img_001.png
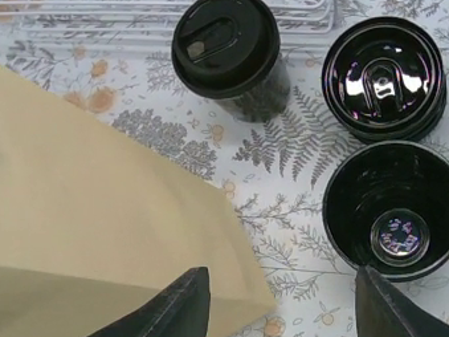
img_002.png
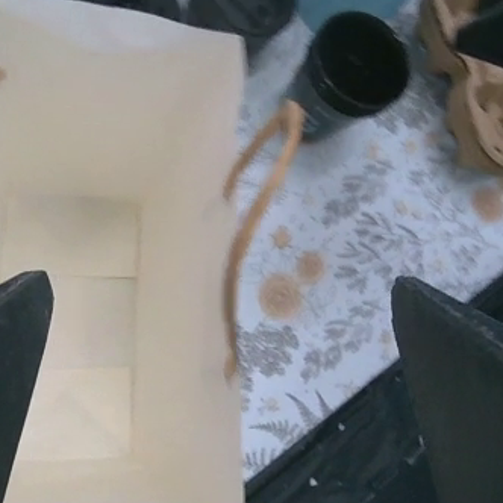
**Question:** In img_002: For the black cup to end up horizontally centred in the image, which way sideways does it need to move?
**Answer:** left

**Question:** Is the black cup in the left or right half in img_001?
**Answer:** right

